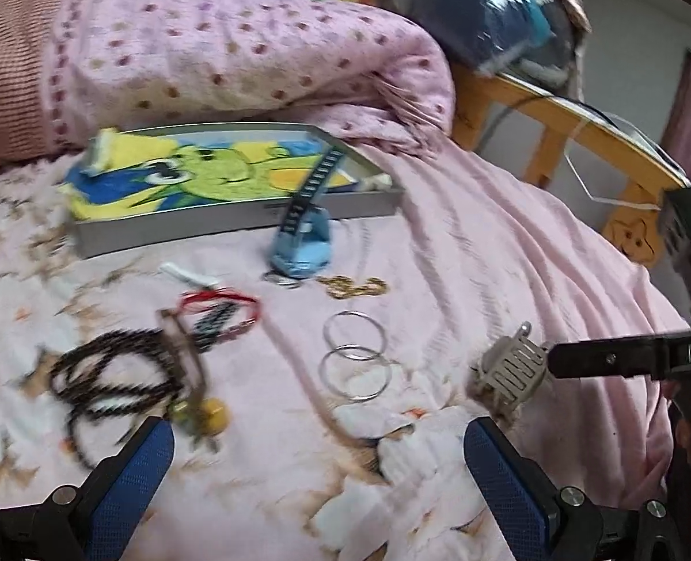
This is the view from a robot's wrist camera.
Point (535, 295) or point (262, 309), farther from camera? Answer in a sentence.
Point (535, 295) lies farther out.
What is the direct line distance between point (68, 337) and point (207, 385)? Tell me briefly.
Around 4.1 inches.
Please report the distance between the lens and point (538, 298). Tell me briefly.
Maybe 13.0 inches.
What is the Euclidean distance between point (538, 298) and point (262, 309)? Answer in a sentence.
The distance is about 10.8 inches.
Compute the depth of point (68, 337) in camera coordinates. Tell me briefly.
6.9 inches, roughly.
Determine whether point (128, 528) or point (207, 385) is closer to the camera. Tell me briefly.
Going with point (128, 528).
